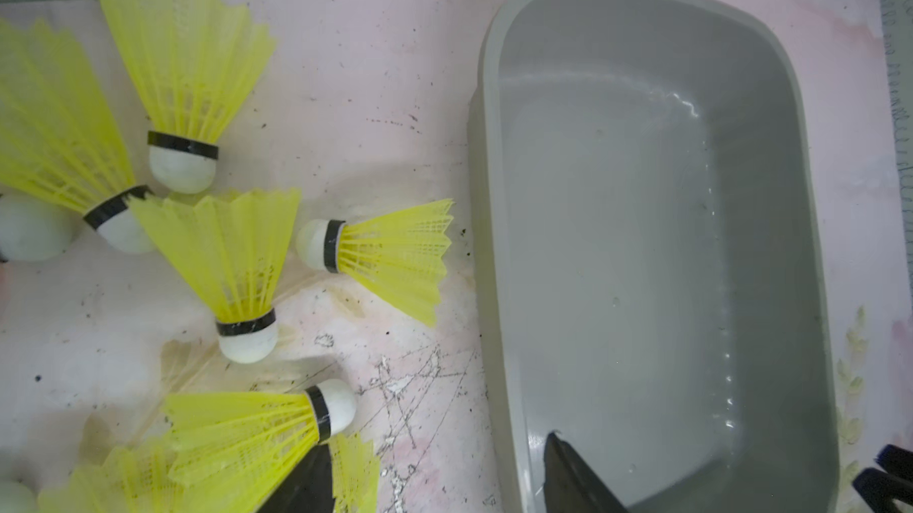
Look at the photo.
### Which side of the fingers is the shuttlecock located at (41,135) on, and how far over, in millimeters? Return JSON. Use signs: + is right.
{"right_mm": -147}

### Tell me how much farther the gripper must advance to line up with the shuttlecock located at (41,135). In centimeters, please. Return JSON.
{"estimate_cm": 7.1}

